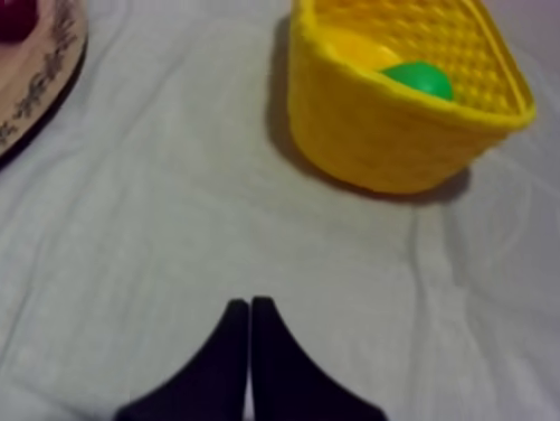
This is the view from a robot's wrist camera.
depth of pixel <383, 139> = 25 centimetres
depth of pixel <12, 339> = 20 centimetres
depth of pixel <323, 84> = 23 centimetres
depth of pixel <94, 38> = 32 centimetres
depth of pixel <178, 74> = 32 centimetres
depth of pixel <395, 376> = 25 centimetres
